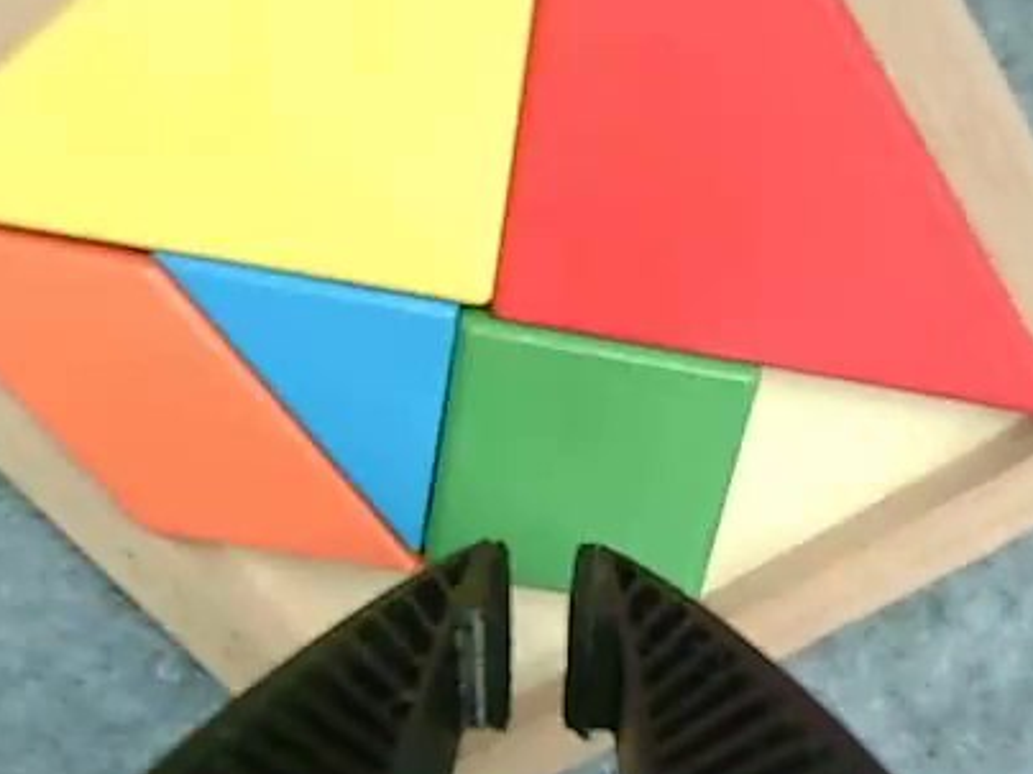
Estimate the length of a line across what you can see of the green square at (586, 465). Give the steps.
Actual size ~ 3.4 cm
Edges: (443, 437), (724, 493)
Apparent size = sqrt((724 - 443)**2 + (493 - 437)**2) = 287 px
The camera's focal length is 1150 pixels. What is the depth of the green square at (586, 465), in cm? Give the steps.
Distance = focal length * actual size / apparent size = 1150 * 3.4 / 287 = 13.6 cm
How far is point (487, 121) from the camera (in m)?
0.12
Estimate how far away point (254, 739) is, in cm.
9.2
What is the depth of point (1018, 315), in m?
0.13
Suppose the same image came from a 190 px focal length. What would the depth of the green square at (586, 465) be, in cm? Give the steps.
Distance = focal length * actual size / apparent size = 190 * 3.4 / 287 = 2.3 cm
